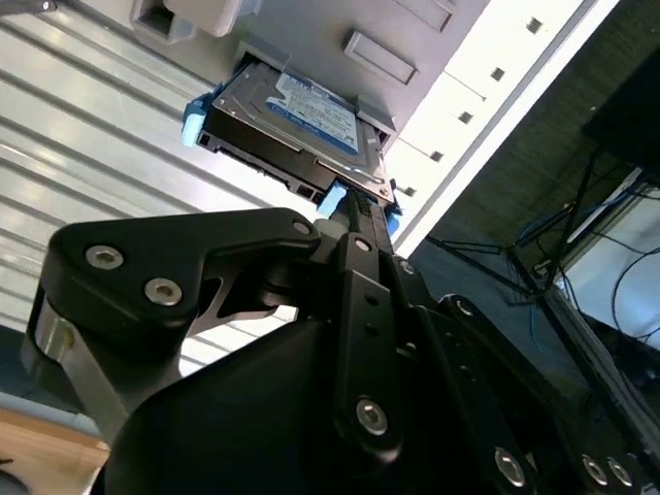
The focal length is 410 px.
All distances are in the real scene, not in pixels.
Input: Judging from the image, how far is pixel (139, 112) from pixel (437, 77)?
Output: 24.4 centimeters
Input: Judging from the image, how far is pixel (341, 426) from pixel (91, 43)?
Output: 36.0 centimeters
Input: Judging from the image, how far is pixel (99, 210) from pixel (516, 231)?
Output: 124.5 centimeters
